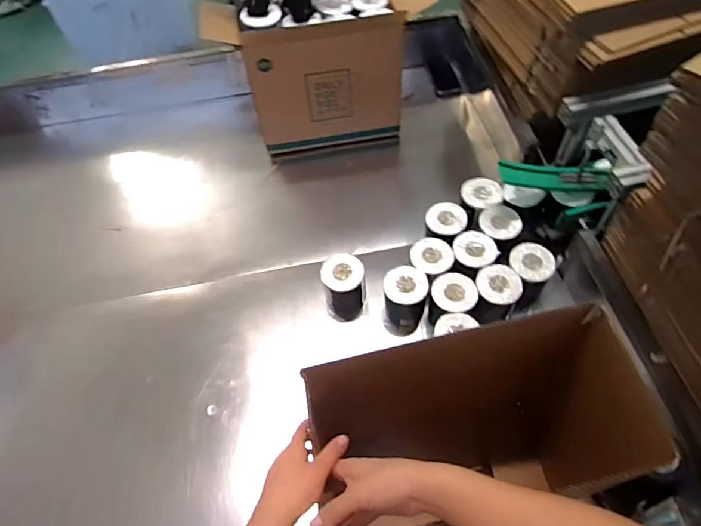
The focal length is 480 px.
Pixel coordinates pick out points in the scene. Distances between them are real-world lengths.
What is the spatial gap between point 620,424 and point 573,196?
0.596 m

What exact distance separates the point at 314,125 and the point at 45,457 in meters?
1.018

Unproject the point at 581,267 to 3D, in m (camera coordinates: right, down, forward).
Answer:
(0.504, 0.011, 1.049)

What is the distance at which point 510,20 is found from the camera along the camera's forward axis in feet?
3.814

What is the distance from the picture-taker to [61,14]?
2247mm

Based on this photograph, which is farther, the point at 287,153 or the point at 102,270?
the point at 287,153

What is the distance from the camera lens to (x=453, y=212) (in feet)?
3.654

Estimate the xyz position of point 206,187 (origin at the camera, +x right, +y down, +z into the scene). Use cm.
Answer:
(-41.1, -21.1, 137.1)

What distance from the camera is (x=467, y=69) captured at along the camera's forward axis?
1.494 meters

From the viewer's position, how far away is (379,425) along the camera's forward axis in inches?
41.59

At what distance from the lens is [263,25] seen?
1.127 metres

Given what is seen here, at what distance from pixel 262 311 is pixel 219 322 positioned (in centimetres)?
10.9

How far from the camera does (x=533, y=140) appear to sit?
1172 mm

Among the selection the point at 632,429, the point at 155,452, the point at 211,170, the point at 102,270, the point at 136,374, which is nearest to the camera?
the point at 632,429

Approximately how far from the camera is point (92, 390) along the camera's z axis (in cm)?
108.6

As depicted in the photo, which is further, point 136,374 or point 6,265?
point 6,265

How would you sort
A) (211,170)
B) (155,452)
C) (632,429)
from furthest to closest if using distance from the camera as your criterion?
(211,170) → (155,452) → (632,429)

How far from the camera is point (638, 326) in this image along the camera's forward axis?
92.1 centimetres

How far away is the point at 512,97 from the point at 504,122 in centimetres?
7.5

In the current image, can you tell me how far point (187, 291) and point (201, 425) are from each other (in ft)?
1.108

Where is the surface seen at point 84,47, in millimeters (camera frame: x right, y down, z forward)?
(-1305, -1048, 2381)

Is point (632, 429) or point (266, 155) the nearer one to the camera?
point (632, 429)

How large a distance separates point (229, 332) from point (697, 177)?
949mm
